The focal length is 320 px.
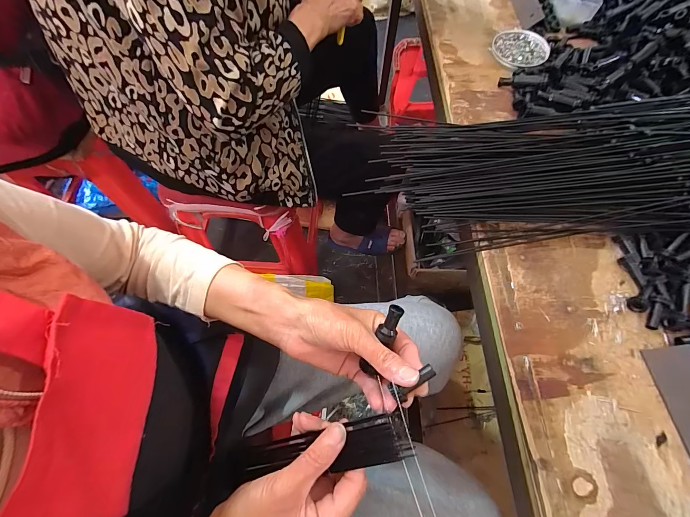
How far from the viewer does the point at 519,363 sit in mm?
329

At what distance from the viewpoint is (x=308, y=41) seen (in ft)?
1.625

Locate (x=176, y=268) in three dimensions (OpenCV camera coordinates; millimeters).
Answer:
(-180, 11, 339)

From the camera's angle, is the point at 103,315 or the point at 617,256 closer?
the point at 103,315

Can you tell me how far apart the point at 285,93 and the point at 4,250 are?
0.405 meters

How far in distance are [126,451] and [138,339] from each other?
0.073m

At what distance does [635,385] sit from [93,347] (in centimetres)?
47.9

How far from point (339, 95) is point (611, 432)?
160.9 cm

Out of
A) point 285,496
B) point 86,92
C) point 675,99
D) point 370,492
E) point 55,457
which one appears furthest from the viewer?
point 86,92

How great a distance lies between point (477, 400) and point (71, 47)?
3.969 feet

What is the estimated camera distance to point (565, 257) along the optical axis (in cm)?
38.1

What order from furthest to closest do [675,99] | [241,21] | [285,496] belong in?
1. [675,99]
2. [241,21]
3. [285,496]

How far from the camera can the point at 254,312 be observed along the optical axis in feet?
0.983

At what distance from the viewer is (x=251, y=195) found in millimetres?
625

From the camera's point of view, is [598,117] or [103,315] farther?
[598,117]

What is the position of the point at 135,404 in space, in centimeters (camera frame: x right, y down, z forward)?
(-14.9, 10.4, 22.4)

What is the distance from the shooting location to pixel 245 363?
1.318ft

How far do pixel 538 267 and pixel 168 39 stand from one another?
0.516 metres

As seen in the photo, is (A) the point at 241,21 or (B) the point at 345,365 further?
(A) the point at 241,21

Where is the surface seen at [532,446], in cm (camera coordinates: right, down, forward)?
(17.7, 17.7, 29.8)

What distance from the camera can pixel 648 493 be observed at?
28.5cm

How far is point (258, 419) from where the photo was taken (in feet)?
1.382

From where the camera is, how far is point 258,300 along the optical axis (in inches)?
11.79
